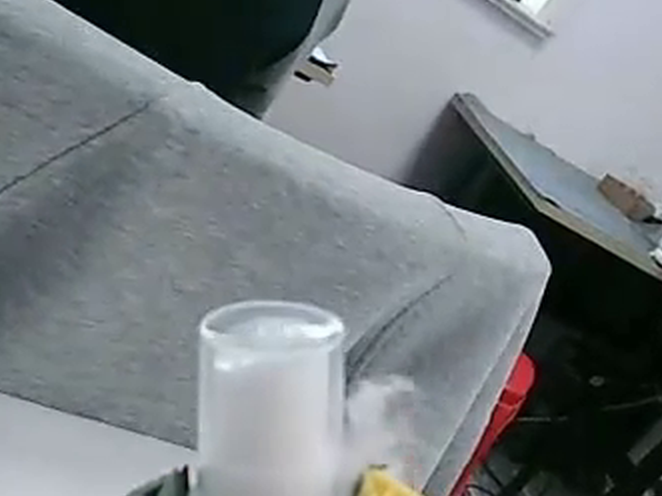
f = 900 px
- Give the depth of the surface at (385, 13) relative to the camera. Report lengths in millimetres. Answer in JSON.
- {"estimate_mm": 2263}
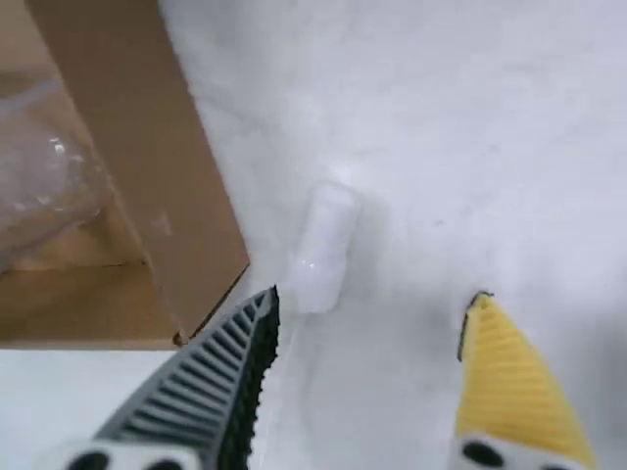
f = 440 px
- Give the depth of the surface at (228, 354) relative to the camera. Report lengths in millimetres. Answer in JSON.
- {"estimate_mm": 103}
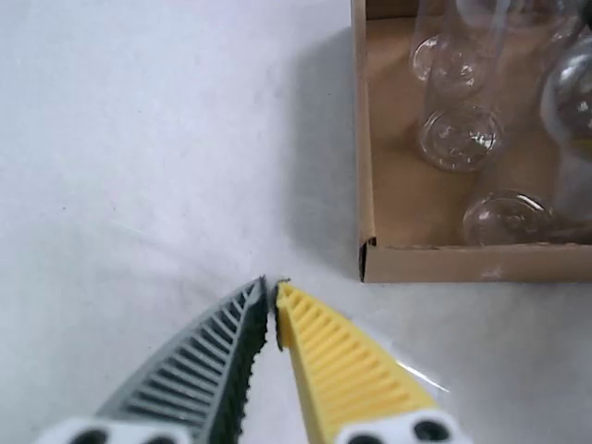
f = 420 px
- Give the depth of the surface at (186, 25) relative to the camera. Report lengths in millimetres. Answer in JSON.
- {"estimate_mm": 257}
